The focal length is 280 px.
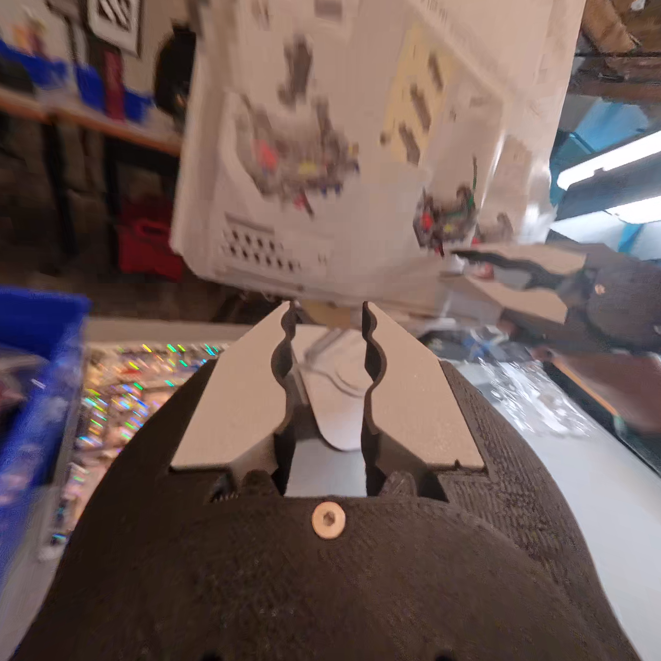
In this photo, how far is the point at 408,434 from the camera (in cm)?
7.0

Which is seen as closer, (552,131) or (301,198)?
(301,198)

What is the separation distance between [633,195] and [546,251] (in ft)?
1.009

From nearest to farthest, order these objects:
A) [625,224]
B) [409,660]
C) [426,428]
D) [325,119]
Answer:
[409,660] → [426,428] → [325,119] → [625,224]

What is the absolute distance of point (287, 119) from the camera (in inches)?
7.00

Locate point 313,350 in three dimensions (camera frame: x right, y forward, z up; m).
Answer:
(-0.023, 0.375, -0.027)

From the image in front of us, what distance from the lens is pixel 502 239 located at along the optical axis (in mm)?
305

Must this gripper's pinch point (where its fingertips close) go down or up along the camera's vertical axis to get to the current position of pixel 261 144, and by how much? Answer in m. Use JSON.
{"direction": "up", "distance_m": 0.104}

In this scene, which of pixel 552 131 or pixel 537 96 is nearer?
pixel 537 96

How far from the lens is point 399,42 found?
0.615 feet

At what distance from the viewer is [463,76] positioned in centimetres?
21.2

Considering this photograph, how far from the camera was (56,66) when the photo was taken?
45.47 inches

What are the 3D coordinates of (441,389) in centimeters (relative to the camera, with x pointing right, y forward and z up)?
(3.3, 8.3, -1.8)

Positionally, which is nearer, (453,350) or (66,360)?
(66,360)

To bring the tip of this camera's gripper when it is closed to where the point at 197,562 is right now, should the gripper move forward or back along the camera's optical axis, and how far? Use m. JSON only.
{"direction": "back", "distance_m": 0.108}

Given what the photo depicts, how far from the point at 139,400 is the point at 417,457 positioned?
305mm

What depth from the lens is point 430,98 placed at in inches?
8.24

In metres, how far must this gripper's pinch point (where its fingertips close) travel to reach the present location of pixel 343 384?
0.263

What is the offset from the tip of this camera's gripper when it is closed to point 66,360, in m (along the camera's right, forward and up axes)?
(-0.184, 0.041, -0.035)

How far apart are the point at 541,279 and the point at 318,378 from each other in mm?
277

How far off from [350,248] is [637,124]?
6738 millimetres

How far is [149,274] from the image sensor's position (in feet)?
5.145

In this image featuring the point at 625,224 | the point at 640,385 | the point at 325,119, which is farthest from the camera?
the point at 625,224

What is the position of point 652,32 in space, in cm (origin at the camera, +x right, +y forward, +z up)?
(399.6, 344.1, 369.3)

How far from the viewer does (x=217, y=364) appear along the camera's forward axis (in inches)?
3.61

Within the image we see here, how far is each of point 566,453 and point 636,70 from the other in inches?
249.92

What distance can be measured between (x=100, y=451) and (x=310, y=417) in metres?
0.202
